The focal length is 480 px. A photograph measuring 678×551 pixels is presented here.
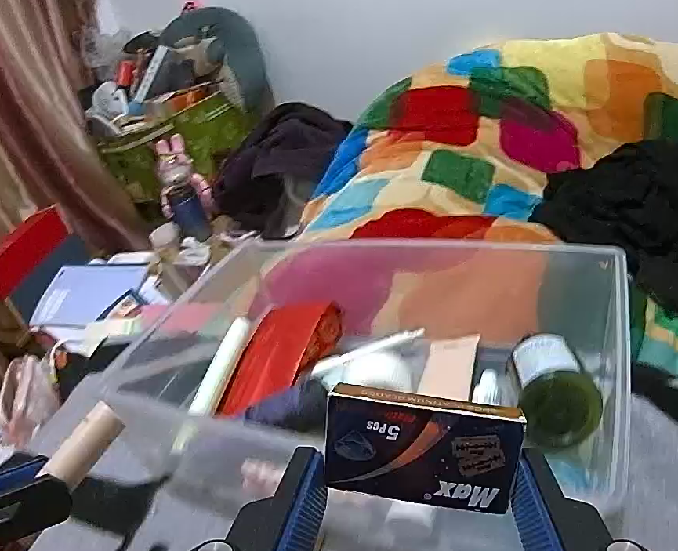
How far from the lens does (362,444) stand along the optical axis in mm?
110

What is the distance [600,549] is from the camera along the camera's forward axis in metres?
0.07

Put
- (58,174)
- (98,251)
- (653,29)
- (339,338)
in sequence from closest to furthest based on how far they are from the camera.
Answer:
(339,338) → (653,29) → (58,174) → (98,251)

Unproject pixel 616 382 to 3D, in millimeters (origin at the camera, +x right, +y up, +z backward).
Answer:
(103, -38, -156)

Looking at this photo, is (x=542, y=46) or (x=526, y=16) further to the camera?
(x=526, y=16)

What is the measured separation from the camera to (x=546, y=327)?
0.27 metres

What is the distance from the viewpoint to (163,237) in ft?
3.72

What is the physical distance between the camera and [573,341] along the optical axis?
267 millimetres

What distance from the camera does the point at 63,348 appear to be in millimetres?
820

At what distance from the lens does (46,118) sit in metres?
1.58

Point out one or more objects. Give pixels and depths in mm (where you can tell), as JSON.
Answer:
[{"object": "white lid", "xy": [487, 389]}, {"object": "bin", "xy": [611, 371]}, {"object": "cream tube", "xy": [85, 440], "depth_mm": 160}]

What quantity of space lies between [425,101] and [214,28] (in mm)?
1329

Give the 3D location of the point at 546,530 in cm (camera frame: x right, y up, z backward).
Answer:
(3.8, -4.7, -7.6)

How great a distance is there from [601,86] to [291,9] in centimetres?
136.2

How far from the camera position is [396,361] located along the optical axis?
0.831 feet

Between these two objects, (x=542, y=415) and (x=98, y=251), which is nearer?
(x=542, y=415)

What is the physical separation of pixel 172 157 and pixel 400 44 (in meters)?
0.91
